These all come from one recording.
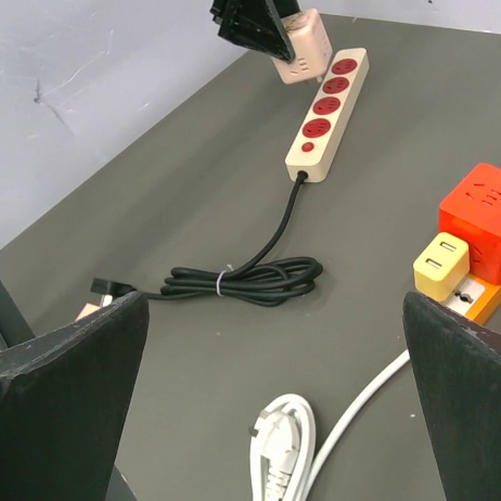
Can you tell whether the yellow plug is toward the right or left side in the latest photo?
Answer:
right
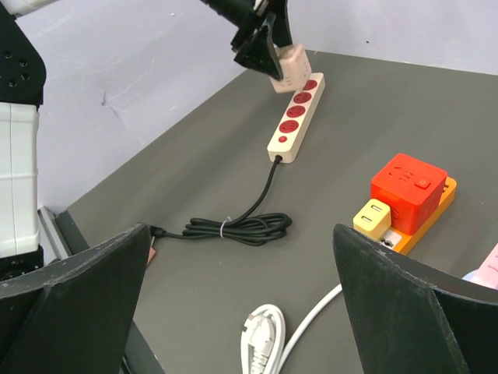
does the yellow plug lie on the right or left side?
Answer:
right
